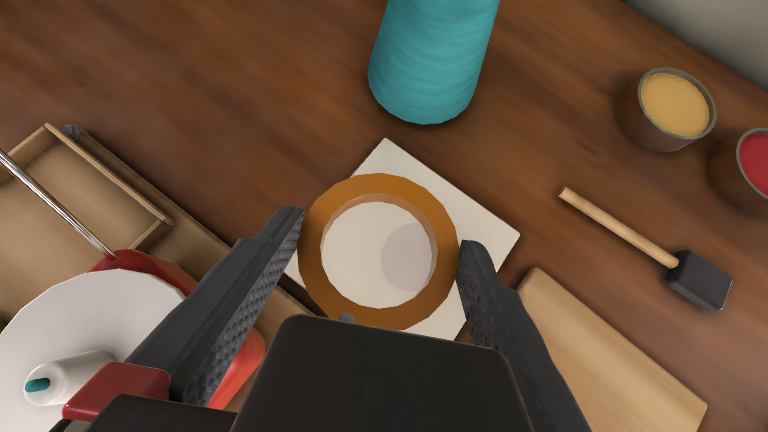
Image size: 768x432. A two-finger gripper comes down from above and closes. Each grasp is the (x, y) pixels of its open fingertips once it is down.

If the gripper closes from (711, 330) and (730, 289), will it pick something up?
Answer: No

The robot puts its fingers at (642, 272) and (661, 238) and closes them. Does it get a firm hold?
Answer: Yes

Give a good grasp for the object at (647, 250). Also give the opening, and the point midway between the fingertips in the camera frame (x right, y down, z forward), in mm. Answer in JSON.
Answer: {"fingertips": [[626, 257], [639, 229]], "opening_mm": 31, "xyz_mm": [215, 24, 316]}

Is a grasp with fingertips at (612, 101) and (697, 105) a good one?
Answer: Yes

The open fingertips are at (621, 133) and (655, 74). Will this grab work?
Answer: Yes

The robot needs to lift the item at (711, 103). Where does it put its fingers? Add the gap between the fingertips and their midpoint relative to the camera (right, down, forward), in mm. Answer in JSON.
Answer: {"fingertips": [[625, 81], [690, 152]], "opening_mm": 90, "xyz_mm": [264, -97, 355]}

